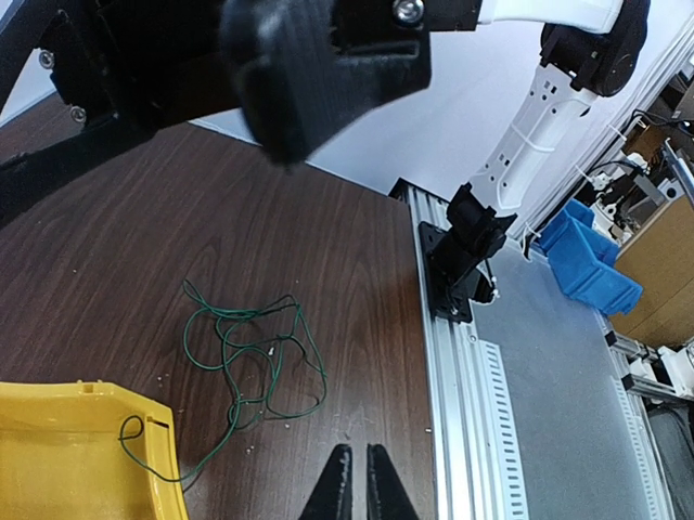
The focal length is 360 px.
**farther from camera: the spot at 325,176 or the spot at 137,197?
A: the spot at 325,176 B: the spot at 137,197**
A

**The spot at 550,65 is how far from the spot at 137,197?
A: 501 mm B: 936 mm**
A

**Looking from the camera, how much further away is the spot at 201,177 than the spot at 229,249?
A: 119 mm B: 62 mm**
B

